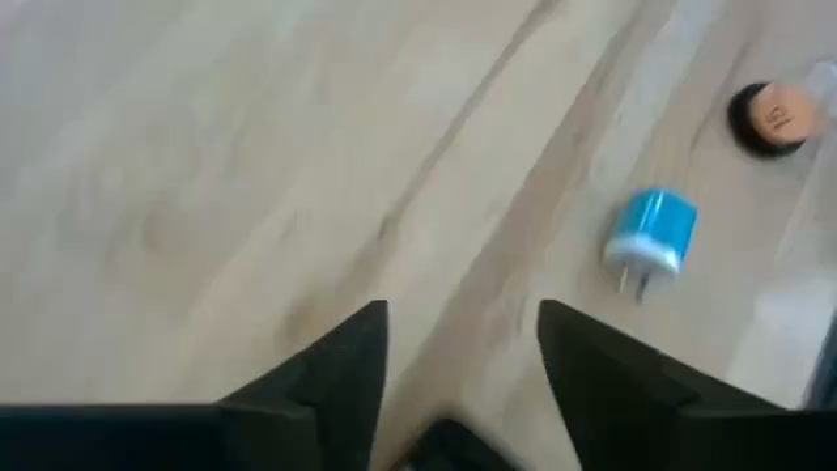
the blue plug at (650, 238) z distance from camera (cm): 18.8
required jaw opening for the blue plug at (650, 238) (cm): 3.5
